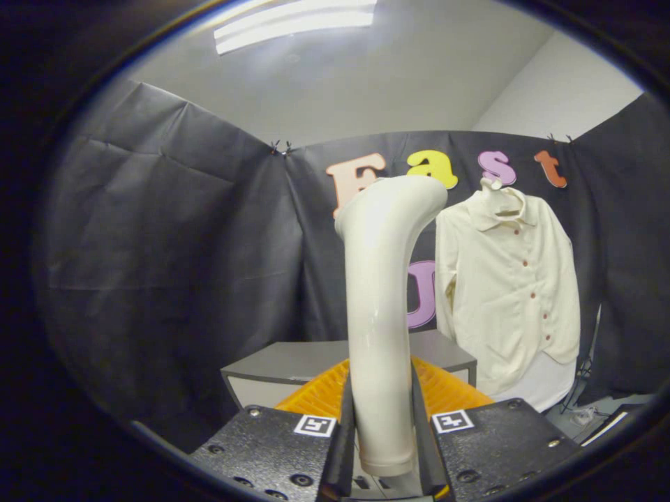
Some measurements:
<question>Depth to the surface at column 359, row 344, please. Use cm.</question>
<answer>Relative to the camera, the surface at column 359, row 344 sits at a depth of 11.1 centimeters.</answer>
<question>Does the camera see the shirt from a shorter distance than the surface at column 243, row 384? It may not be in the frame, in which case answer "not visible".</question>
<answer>no</answer>
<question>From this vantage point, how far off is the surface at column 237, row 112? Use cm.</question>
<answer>Along the camera's viewing axis, the surface at column 237, row 112 is 185.1 centimeters out.</answer>
